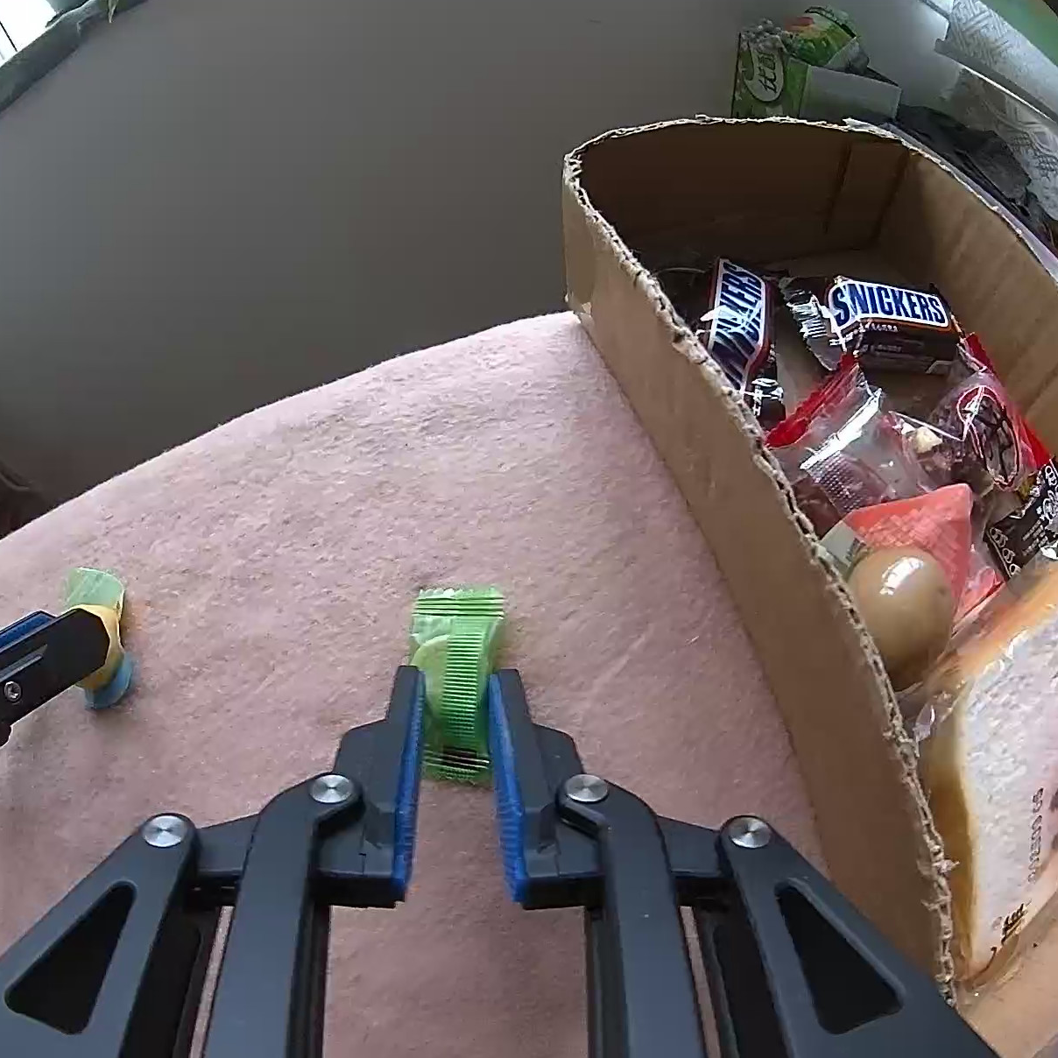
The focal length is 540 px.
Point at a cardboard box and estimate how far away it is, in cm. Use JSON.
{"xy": [666, 390], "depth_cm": 10.8}
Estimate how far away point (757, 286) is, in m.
0.133
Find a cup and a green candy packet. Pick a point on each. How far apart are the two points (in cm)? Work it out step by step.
Cup: at (108, 687), depth ~ 14.5 cm
Green candy packet: at (458, 661), depth ~ 12.6 cm
Offset in the image plane ~ 11.4 cm
Depth offset = 14.5 - 12.6 = 1.9 cm
Total distance = sqrt(offset in the image plane**2 + depth offset**2) = sqrt(11.4**2 + 1.9**2) = 11.6 cm
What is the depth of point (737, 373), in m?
0.127
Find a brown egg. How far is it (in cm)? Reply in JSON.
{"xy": [899, 600], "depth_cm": 7.4}
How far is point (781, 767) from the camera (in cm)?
10.8
